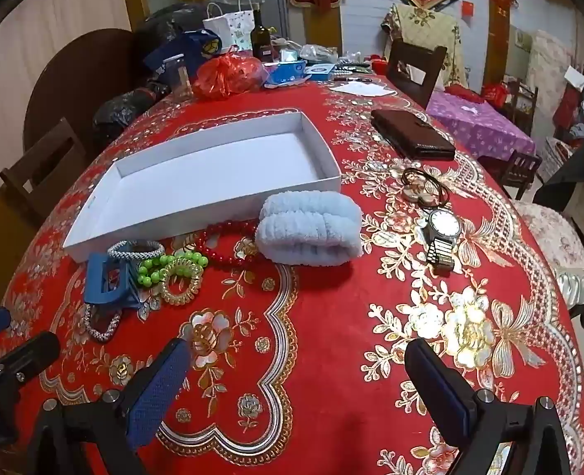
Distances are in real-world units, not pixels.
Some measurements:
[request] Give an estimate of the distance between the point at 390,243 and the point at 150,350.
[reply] 0.223 m.
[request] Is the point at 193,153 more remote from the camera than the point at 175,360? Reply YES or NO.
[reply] YES.
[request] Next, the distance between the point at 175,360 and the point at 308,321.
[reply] 0.104 m.
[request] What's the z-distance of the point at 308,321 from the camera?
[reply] 0.174 m.
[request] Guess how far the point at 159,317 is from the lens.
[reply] 0.185 m.
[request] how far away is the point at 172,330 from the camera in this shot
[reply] 0.176 m.
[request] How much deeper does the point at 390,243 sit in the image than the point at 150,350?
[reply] 0.052 m.
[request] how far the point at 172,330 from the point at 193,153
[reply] 0.307 m.
